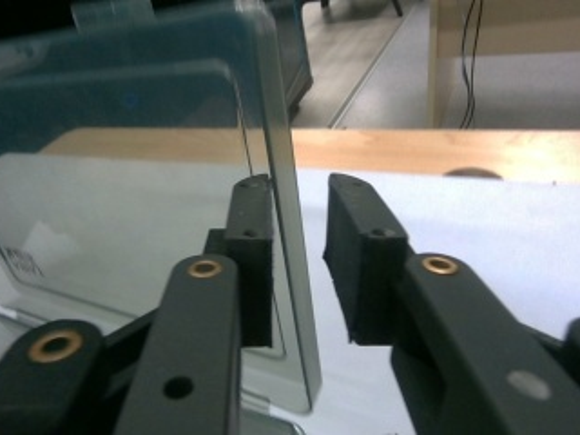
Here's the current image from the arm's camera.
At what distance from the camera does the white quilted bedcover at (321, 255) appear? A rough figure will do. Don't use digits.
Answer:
Not in view.
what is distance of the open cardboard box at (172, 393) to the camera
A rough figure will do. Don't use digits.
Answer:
Not in the image.
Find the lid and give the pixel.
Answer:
(96, 154)
